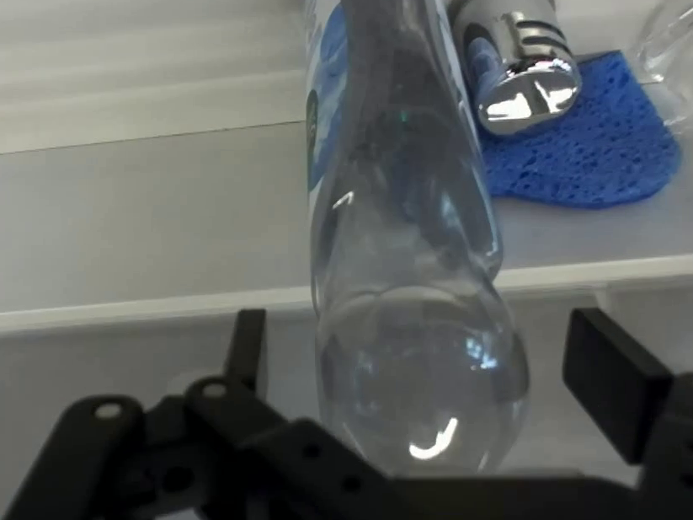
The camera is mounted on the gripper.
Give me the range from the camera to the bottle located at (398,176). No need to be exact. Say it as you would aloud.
sixteen centimetres
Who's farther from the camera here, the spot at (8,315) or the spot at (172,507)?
the spot at (8,315)
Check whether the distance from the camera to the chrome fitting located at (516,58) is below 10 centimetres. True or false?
false
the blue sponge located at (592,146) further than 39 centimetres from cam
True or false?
false
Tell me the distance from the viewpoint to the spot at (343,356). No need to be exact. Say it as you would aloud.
fifteen centimetres
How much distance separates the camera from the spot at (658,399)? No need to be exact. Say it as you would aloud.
thirteen centimetres
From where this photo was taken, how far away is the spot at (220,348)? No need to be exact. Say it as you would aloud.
twenty-five centimetres
